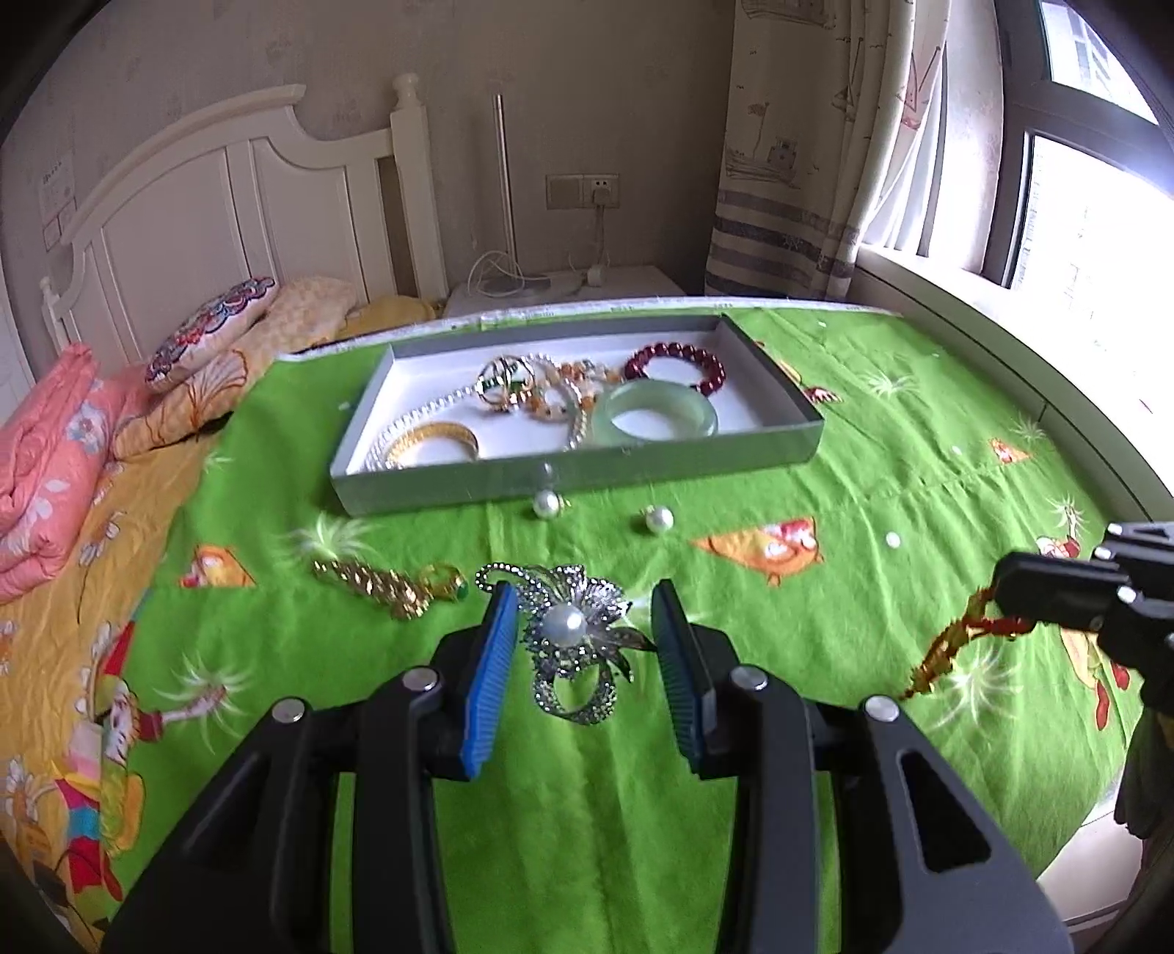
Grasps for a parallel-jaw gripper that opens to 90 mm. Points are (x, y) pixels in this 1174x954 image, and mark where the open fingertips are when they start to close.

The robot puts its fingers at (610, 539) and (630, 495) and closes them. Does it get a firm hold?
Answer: No

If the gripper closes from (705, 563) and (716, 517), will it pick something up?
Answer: No

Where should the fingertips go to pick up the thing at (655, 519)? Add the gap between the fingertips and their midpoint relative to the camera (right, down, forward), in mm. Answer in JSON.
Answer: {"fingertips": [[619, 532], [693, 517]], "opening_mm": 41, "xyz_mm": [36, 21, 228]}

